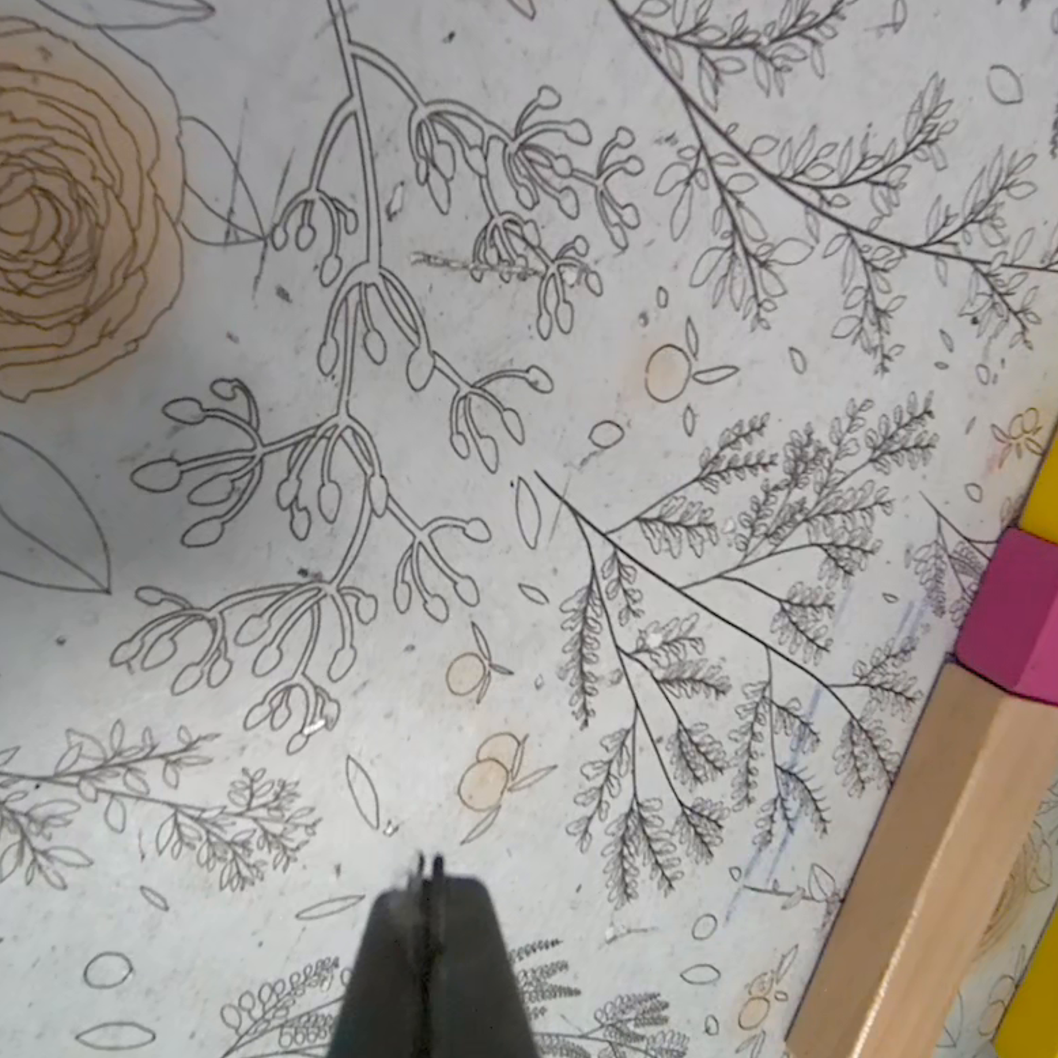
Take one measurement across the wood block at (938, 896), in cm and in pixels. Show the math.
True size ≈ 3.0 cm
Edge pixels: (860, 862), (988, 918)
Size in pixels = √((988 - 860)² + (918 - 862)²) = 140 px
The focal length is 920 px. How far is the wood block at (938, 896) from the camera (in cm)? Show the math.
Distance from the camera = focal length · true size / size in pixels = 920 · 3.0 / 140 = 19.7 cm
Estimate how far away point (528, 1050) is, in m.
0.070
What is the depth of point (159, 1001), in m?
0.135
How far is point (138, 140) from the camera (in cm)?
10.6
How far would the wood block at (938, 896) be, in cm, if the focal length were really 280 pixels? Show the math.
Distance from the camera = focal length · true size / size in pixels = 280 · 3.0 / 140 = 6.0 cm
